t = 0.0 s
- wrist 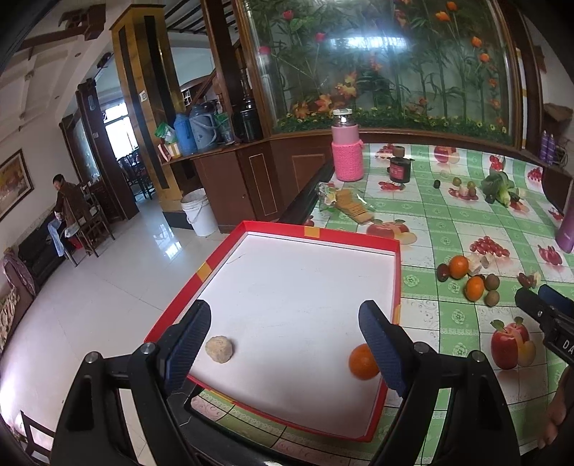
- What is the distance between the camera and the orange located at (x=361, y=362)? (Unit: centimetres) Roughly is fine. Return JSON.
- {"result_cm": 17}
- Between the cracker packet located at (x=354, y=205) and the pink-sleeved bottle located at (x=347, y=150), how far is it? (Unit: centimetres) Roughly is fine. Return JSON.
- {"result_cm": 17}
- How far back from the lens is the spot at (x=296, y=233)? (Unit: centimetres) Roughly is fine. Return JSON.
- {"result_cm": 35}
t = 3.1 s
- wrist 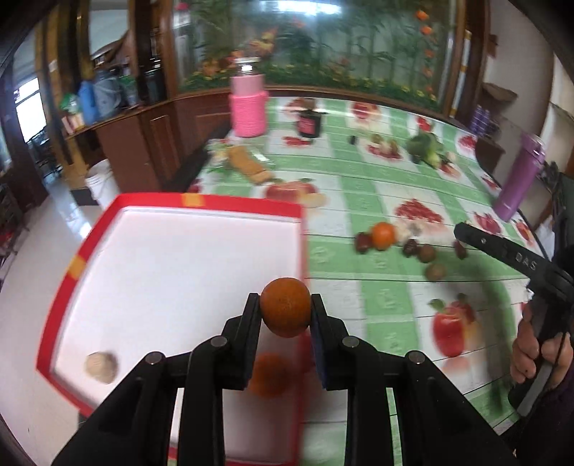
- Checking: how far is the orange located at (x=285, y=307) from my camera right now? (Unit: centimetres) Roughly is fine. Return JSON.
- {"result_cm": 10}
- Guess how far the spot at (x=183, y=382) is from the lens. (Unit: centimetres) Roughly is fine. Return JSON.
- {"result_cm": 6}
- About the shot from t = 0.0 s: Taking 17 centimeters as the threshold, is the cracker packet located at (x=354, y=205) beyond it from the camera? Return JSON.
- {"result": true}
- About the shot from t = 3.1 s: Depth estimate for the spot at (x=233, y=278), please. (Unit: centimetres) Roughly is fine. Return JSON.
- {"result_cm": 21}
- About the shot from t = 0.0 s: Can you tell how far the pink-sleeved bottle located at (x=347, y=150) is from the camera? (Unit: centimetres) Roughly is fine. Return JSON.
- {"result_cm": 48}
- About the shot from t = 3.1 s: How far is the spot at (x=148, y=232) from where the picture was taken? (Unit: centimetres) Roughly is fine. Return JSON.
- {"result_cm": 24}
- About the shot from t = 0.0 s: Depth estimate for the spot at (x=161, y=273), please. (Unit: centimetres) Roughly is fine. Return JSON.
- {"result_cm": 163}
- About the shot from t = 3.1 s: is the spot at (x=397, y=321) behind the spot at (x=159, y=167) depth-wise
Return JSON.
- {"result": false}
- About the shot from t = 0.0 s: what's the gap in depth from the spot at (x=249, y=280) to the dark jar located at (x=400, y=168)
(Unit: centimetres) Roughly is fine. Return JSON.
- {"result_cm": 16}
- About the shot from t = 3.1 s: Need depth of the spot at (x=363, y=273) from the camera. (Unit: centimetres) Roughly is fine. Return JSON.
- {"result_cm": 22}
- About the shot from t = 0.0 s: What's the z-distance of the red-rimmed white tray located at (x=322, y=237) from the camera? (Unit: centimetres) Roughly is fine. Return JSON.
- {"result_cm": 34}
